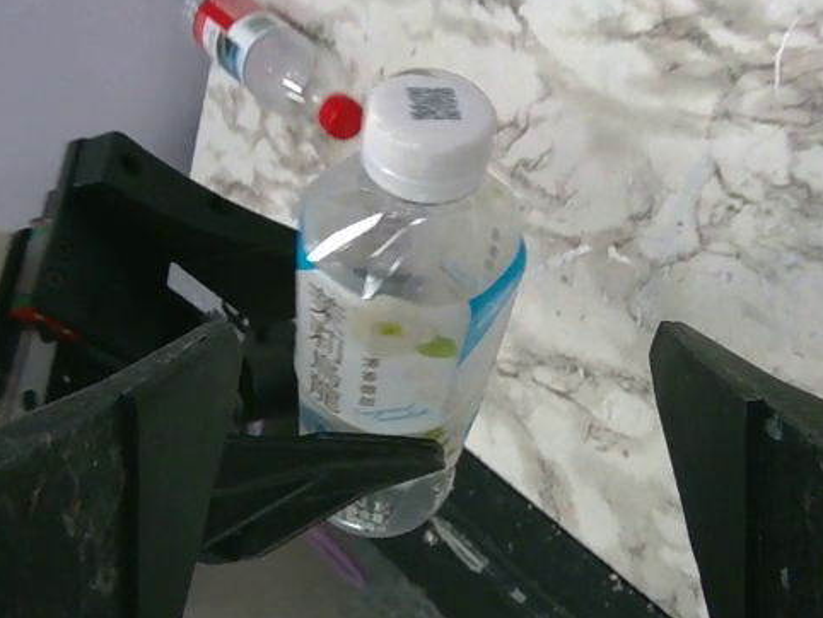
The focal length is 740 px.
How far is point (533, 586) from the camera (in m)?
0.487
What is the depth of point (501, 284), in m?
0.195
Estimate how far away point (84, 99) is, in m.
0.701
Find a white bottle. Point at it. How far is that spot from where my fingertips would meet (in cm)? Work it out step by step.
Where the fingertips would meet: at (441, 335), depth ≈ 14.9 cm
White bottle: at (412, 234), depth ≈ 18.1 cm
Ahead = object depth − fingertip depth = 18.1 − 14.9 = 3.2 cm
Right of the fingertips ≈ -0.8 cm
Down from the fingertips ≈ -2.1 cm
Straight-line distance = √(ahead² + right² + down²) = √(3.2² + (-0.8)² + (-2.1)²) = 3.9 cm
